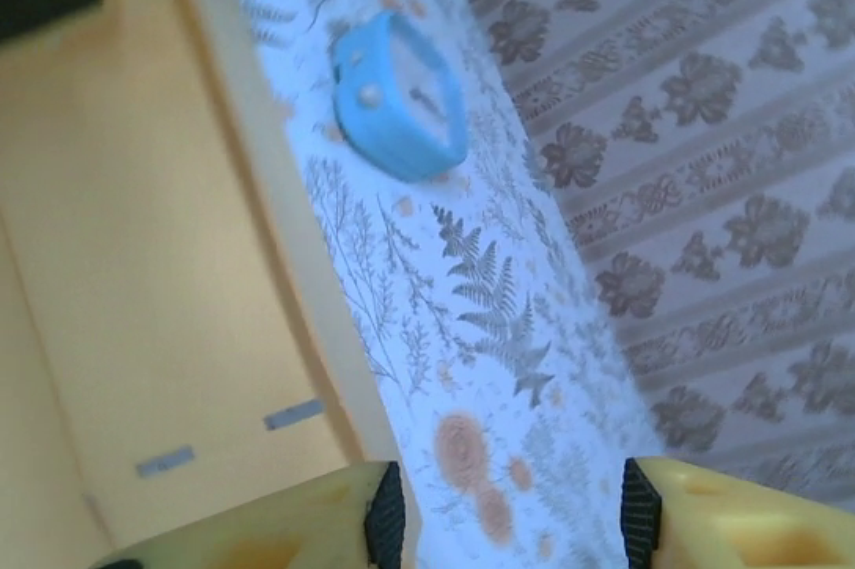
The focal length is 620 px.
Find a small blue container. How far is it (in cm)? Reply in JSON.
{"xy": [399, 104], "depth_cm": 34.4}
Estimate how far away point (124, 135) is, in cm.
18.0
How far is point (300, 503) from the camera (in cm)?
7.5
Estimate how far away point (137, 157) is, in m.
0.180
